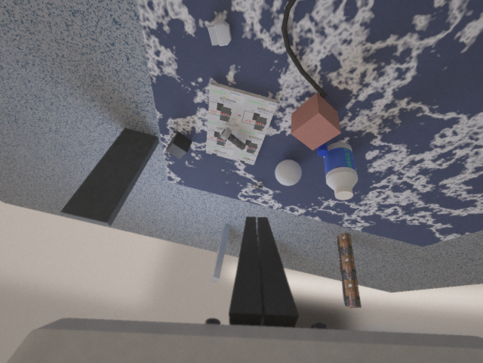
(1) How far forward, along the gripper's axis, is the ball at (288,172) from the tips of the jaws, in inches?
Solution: About 11.1 in
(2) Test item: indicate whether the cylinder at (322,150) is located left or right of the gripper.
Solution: Right
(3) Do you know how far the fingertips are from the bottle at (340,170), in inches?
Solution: About 11.8 in
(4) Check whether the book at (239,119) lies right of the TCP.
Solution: No
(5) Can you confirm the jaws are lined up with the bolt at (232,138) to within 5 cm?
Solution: No
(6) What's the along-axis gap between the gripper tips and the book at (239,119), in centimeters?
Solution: About 29.9 cm
